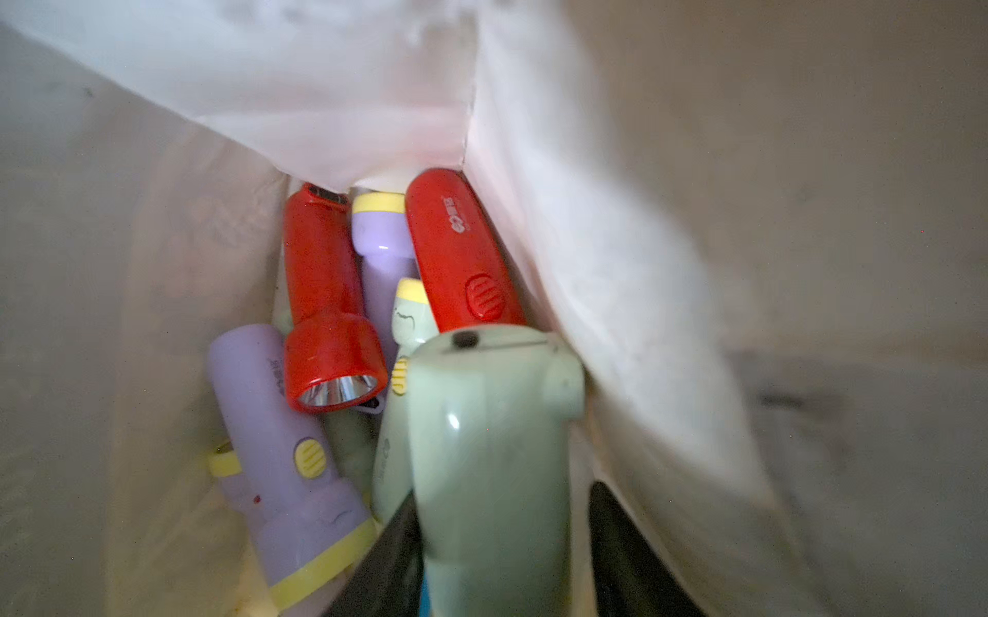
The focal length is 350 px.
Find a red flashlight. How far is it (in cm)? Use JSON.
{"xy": [334, 361], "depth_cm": 15.1}
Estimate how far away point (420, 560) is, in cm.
8.7
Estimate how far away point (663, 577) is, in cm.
6.5
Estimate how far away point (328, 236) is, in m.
0.182
